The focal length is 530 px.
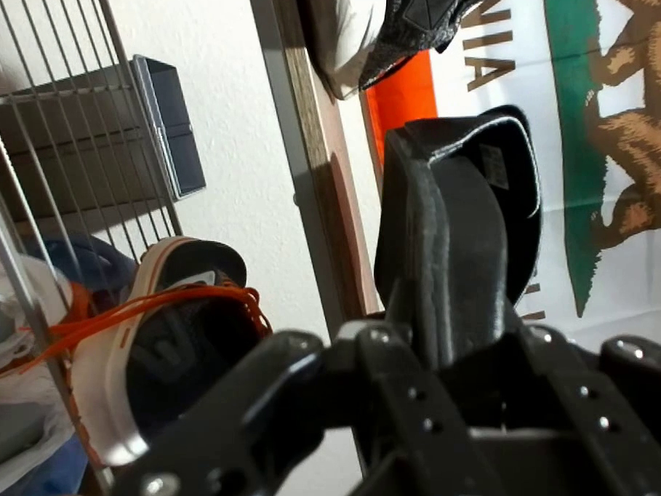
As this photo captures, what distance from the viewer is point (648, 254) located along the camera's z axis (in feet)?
3.262

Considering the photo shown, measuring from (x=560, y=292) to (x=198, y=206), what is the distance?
721mm

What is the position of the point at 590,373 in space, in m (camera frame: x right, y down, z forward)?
(0.052, 0.025, 0.105)

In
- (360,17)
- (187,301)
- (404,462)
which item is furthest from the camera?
(187,301)

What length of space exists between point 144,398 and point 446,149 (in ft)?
0.952

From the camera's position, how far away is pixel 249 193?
3.406ft

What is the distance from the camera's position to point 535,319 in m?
0.139

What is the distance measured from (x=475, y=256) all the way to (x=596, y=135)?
0.914 metres

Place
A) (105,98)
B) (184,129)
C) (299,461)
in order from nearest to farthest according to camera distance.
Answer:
(299,461) < (105,98) < (184,129)

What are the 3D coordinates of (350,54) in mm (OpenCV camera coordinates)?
(13, -118, 328)

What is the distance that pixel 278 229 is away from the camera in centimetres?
106.1

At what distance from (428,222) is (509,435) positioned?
0.204 ft

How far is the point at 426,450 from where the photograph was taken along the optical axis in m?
0.083

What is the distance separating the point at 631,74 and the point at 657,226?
11.15 inches

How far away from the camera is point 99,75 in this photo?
81.4cm

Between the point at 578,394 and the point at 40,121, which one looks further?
the point at 40,121

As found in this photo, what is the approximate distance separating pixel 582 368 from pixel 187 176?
87.4 centimetres

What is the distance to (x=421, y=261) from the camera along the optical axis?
0.464 feet

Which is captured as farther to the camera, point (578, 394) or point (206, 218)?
point (206, 218)

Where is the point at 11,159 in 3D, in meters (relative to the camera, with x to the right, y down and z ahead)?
(-0.507, -0.141, 0.862)

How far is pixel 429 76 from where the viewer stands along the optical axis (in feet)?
2.982

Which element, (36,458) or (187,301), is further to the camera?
(36,458)

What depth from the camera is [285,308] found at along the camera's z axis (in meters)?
1.121
